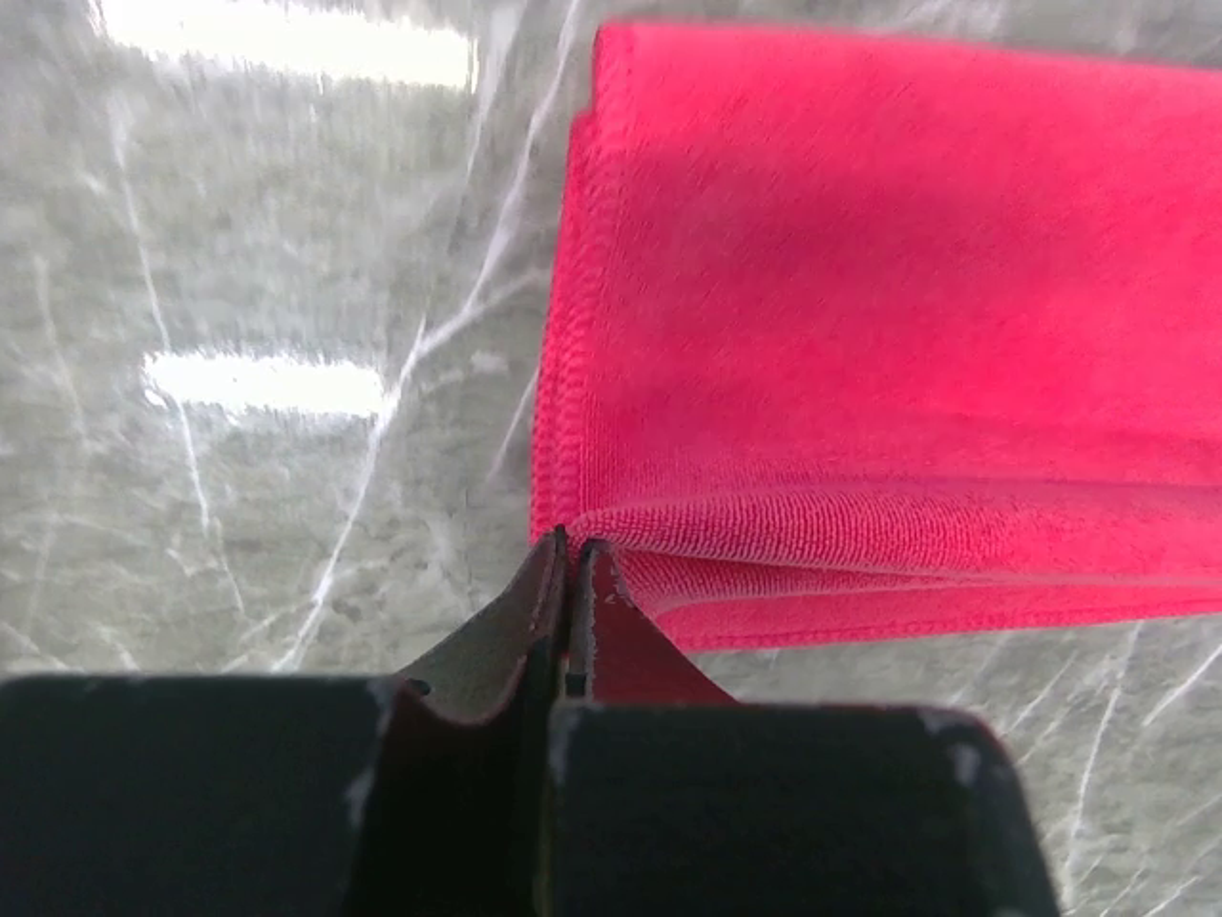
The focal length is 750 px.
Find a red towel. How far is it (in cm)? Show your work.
Position in the image: (881, 381)
Endpoints: (876, 39), (876, 637)
Span in the image = 637 - 39 = 598 px
Actual span: about 14.8 cm
Depth = focal length * actual span / span in the image = 750 * 14.8 / 598 = 18.6 cm
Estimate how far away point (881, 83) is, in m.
0.166
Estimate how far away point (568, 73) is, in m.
0.163
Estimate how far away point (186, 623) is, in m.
0.198
